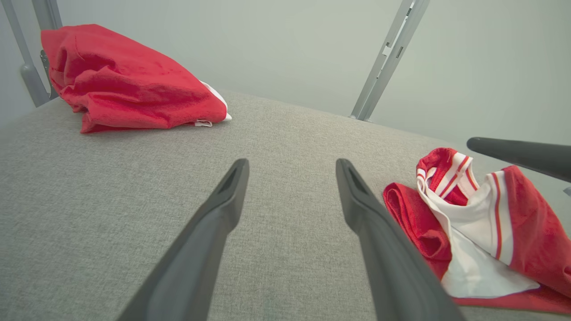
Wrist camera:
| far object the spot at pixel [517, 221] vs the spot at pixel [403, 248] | spot at pixel [517, 221] |
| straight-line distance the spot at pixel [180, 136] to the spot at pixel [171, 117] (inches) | 1.0 |
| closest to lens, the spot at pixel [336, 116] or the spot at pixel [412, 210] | spot at pixel [412, 210] |
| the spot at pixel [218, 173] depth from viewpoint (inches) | 9.5 |
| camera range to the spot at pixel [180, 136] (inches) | 10.9 |
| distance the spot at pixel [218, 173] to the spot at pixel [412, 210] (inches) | 8.8 |
